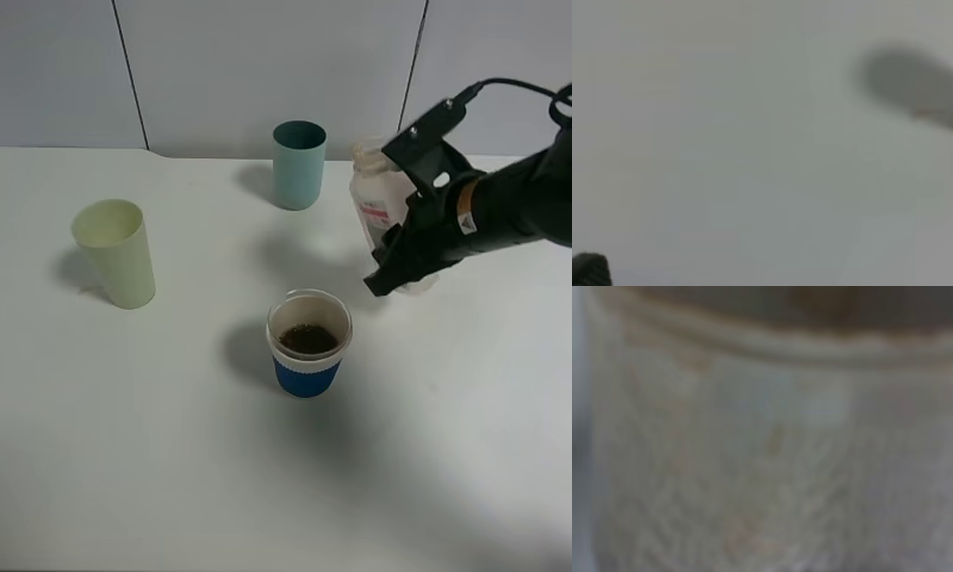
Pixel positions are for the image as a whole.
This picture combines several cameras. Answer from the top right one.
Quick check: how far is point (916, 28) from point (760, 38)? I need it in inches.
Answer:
5.3in
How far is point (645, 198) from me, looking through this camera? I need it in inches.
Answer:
15.0in
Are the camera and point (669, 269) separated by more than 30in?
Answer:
no
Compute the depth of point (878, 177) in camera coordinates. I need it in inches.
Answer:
15.1in
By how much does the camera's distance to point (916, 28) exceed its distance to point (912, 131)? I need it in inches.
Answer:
2.9in
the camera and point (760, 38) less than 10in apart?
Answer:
no
